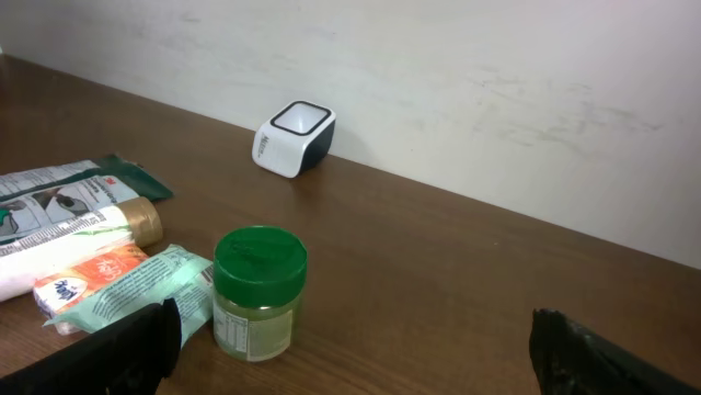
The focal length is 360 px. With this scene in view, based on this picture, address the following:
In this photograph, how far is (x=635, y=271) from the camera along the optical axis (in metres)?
0.508

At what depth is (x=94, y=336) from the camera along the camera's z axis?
73 mm

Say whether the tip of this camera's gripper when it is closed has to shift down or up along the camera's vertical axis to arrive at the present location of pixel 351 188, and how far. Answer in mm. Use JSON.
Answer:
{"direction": "up", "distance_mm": 47}

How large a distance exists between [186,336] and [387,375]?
157mm

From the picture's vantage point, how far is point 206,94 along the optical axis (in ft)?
2.289

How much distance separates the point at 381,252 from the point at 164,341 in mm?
346

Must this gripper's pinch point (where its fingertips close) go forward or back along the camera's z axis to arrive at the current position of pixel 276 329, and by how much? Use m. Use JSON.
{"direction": "forward", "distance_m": 0.161}

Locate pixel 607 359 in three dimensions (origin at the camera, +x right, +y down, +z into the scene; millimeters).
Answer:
(49, 31, 67)

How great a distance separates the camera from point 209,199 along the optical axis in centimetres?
45.6

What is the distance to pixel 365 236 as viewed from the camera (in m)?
0.450

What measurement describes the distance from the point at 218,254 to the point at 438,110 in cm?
44.3

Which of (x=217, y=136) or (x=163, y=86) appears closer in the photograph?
(x=217, y=136)

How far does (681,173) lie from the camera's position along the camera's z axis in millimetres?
507

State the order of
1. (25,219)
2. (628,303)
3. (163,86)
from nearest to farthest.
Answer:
(25,219)
(628,303)
(163,86)

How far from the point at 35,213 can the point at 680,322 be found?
0.721 meters

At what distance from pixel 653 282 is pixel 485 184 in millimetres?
262

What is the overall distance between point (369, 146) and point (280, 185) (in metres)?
0.192

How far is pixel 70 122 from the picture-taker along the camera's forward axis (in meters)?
0.576

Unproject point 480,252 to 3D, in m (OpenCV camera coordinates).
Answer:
(0.176, 0.075, 0.469)

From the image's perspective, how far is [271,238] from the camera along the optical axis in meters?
0.270

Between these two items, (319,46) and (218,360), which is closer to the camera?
(218,360)

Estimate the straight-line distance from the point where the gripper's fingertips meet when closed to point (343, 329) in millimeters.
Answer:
235

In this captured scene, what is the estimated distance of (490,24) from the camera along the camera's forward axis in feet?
1.647

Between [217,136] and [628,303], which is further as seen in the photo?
[217,136]

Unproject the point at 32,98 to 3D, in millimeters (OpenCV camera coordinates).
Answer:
(-564, -175, 631)

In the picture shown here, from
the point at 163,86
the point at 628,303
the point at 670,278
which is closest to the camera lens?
the point at 628,303

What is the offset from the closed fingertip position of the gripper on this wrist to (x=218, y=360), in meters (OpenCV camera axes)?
(-0.097, 0.089, 0.171)
